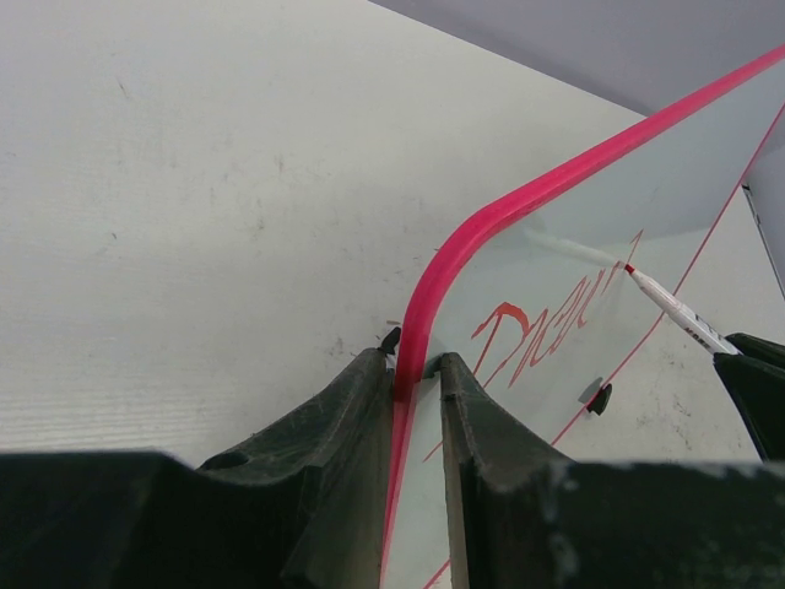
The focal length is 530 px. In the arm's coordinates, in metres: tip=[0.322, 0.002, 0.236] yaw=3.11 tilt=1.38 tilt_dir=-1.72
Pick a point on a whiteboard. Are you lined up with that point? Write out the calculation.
Whiteboard: pixel (540, 315)
Spot straight below the gripper: (413, 361)
Offset right in the picture: about 0.057 m
Offset up in the picture: about 0.032 m
Picture right, in the arm's axes = (cos(yaw), sin(yaw)) = (cos(3.11), sin(3.11)) = (-1.000, 0.032)
Picture up, in the arm's axes = (-sin(yaw), cos(yaw)) = (-0.032, -1.000)
Move = offset right * picture right + offset up * picture up = 0.057 * (-1.000, 0.032) + 0.032 * (-0.032, -1.000) = (-0.058, -0.030) m
Goal = tip + move = (0.322, 0.002) + (-0.058, -0.030) = (0.264, -0.028) m
Length of the move = sqrt((-0.058)^2 + (-0.030)^2) = 0.065 m
Lined up (within 0.02 m)? 0.065 >= 0.02, so no
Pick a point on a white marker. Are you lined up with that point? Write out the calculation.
White marker: pixel (681, 313)
Spot straight below the gripper: (413, 361)
Offset right in the picture: about 0.169 m
Offset up in the picture: about 0.066 m
Picture right, in the arm's axes = (cos(yaw), sin(yaw)) = (cos(3.11), sin(3.11)) = (-1.000, 0.032)
Picture up, in the arm's axes = (-sin(yaw), cos(yaw)) = (-0.032, -1.000)
Move = offset right * picture right + offset up * picture up = 0.169 * (-1.000, 0.032) + 0.066 * (-0.032, -1.000) = (-0.171, -0.061) m
Goal = tip + move = (0.322, 0.002) + (-0.171, -0.061) = (0.151, -0.059) m
Length of the move = sqrt((-0.171)^2 + (-0.061)^2) = 0.182 m
Lined up (within 0.02 m)? 0.182 >= 0.02, so no
